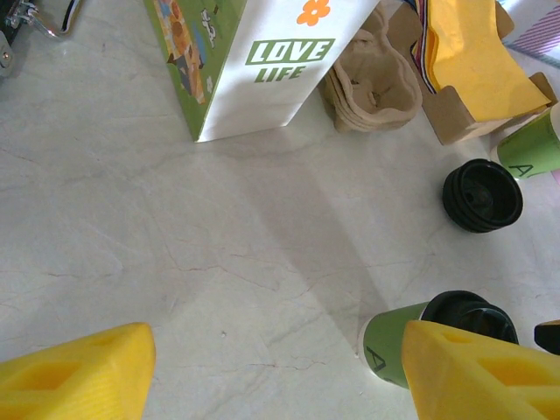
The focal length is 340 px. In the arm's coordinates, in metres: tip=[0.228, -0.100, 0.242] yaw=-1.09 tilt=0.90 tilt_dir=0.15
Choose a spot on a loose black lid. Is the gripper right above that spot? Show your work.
Loose black lid: at (481, 195)
Going straight down, the gripper lands at: (176, 346)
Gap right in the picture ≈ 0.355 m
Gap up in the picture ≈ 0.176 m
Picture right, in the arm's axes = (cos(yaw), sin(yaw)) = (cos(-1.09), sin(-1.09)) = (0.462, -0.887)
Picture up, in the arm's axes = (-sin(yaw), cos(yaw)) = (0.887, 0.462)
Move = gap right × picture right + gap up × picture up = 0.355 × (0.462, -0.887) + 0.176 × (0.887, 0.462) = (0.320, -0.234) m
Goal = tip + move = (0.228, -0.100) + (0.320, -0.234) = (0.548, -0.334) m
Distance to move = √(0.320² + (-0.234)²) = 0.396 m
Lined up (within 0.02 m)? 0.396 ≥ 0.02, so no
